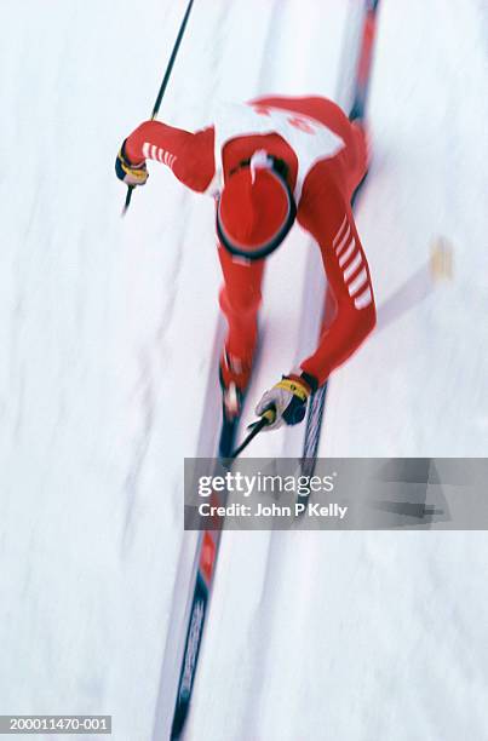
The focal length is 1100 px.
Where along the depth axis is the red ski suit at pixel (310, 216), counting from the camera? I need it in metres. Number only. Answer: 2.992
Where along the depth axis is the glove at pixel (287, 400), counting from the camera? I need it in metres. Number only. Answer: 2.932
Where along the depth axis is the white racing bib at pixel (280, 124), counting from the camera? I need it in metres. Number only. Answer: 2.979
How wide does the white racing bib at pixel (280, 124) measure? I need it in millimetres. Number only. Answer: 353
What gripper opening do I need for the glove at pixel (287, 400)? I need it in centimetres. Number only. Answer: 11.5
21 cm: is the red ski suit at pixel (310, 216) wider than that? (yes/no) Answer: yes
